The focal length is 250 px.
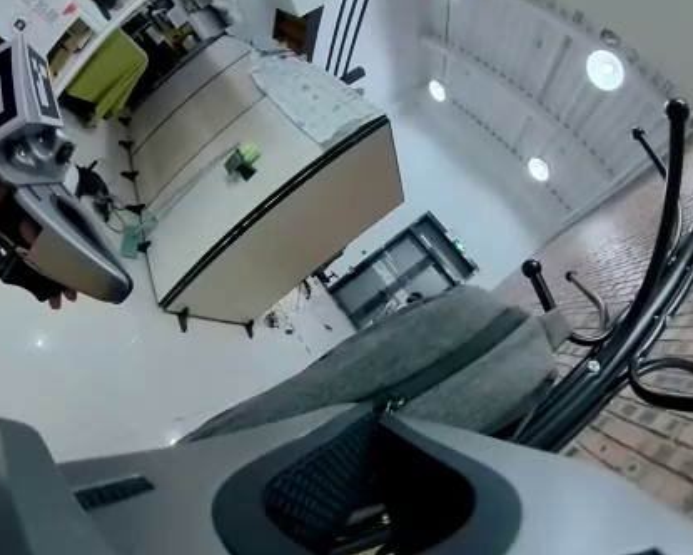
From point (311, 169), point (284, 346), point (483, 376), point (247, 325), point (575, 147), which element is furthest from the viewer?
point (575, 147)

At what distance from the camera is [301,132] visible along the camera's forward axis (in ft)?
4.499

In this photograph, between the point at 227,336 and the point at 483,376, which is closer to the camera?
the point at 483,376

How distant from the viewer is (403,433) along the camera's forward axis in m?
0.082

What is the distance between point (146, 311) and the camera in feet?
4.361

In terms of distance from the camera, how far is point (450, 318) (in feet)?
0.478

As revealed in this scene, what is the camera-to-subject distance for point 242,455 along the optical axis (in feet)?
0.218

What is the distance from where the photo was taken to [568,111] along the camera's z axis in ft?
9.356

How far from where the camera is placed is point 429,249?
505.0cm

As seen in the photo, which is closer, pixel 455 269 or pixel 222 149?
pixel 222 149

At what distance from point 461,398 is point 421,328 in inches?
1.80

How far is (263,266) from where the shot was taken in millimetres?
1712

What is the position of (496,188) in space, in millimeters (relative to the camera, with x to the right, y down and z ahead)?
(3209, -1987, 4731)

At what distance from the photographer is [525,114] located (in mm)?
3630

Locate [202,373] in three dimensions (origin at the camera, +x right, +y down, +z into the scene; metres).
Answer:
(-0.911, 0.588, 1.443)

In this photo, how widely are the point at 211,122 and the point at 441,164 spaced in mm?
4856

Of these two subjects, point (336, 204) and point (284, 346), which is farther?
point (284, 346)

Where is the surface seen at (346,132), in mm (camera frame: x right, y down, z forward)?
(-15, -776, 1262)

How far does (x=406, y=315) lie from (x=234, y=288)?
69.97 inches

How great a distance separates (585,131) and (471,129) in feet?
8.739

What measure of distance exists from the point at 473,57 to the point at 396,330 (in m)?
6.149

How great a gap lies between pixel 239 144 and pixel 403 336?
181.5cm

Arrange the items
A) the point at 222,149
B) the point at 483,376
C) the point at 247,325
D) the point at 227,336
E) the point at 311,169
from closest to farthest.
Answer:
the point at 483,376 → the point at 311,169 → the point at 222,149 → the point at 227,336 → the point at 247,325
